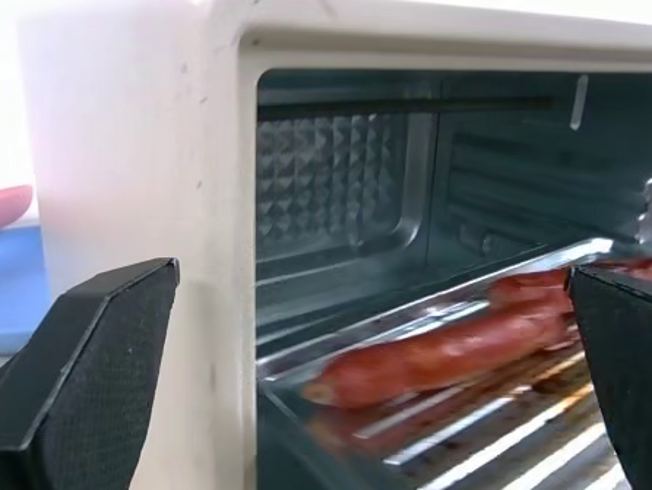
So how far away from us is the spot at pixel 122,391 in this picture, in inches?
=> 3.0 inches.
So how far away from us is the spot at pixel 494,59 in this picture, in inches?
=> 6.6 inches.
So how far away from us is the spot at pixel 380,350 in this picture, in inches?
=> 7.7 inches.
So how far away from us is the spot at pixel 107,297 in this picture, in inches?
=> 3.0 inches.
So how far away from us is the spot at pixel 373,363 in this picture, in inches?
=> 7.5 inches.
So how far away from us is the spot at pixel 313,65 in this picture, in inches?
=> 5.3 inches.
